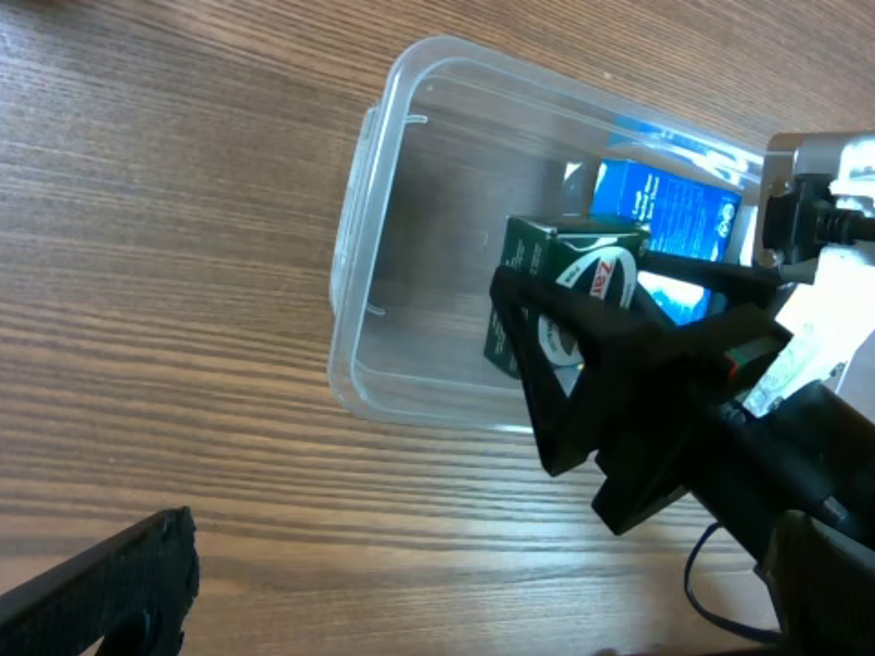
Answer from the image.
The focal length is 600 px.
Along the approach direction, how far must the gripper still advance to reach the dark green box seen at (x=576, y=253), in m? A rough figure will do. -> Close to 0.15m.
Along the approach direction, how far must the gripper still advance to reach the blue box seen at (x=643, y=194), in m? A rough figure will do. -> Close to 0.23m.
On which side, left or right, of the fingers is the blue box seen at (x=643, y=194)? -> From what I can see, right.
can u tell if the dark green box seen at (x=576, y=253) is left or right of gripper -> Right, judging by the image.
